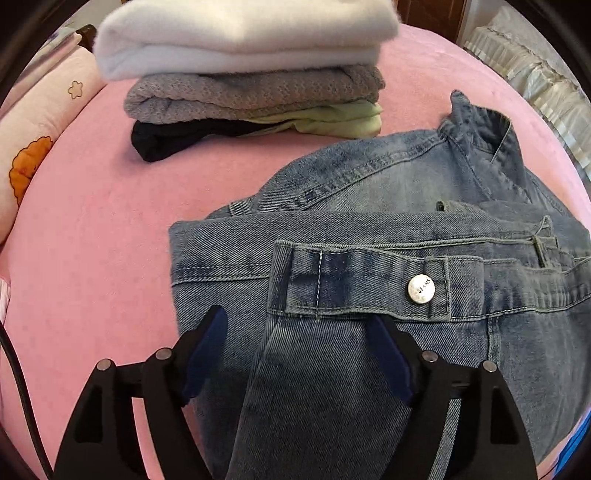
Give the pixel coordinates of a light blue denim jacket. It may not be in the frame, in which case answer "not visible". (388, 207)
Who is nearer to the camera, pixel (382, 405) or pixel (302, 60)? pixel (382, 405)
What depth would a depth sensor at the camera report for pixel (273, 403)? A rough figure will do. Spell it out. nine centimetres
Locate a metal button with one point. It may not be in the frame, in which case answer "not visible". (420, 289)
